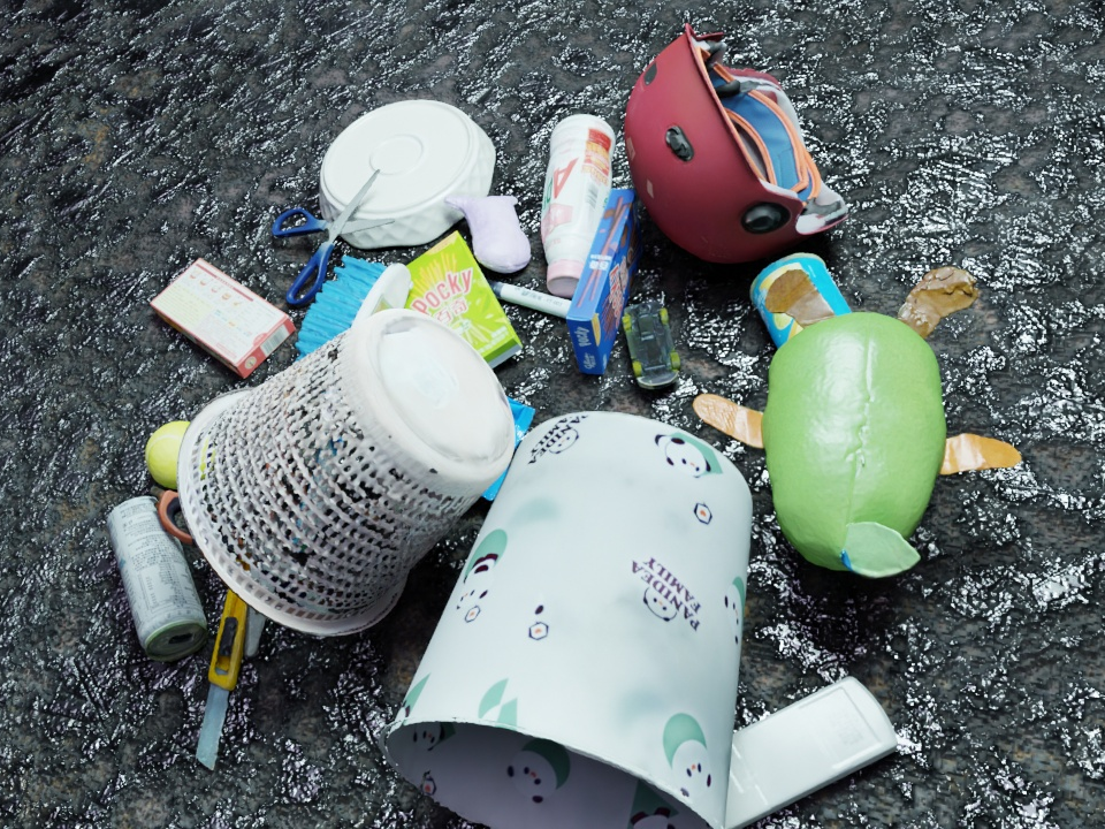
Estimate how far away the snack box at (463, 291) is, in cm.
103.5
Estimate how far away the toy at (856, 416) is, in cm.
76.8
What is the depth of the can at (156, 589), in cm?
94.2
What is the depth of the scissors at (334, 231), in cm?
111.8
